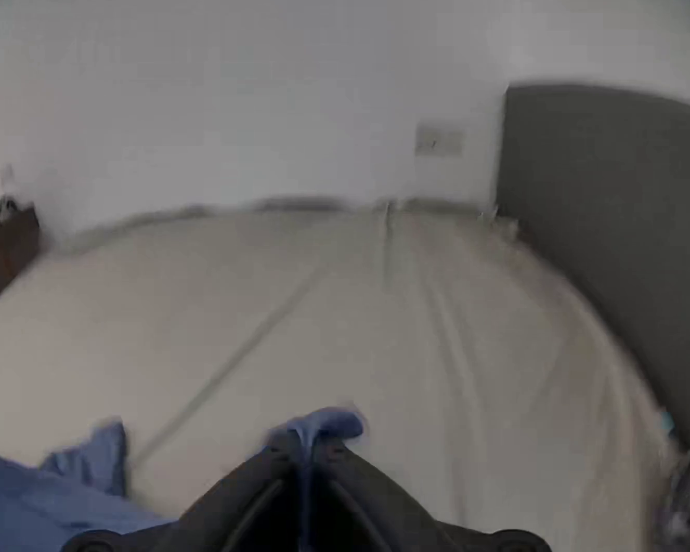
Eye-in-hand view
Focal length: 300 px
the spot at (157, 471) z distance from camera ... 25.7 centimeters
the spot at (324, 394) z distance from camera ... 38.4 centimeters
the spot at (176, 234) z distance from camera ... 91.9 centimeters
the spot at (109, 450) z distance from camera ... 26.2 centimeters
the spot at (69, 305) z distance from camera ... 56.1 centimeters
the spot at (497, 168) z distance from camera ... 102.3 centimeters
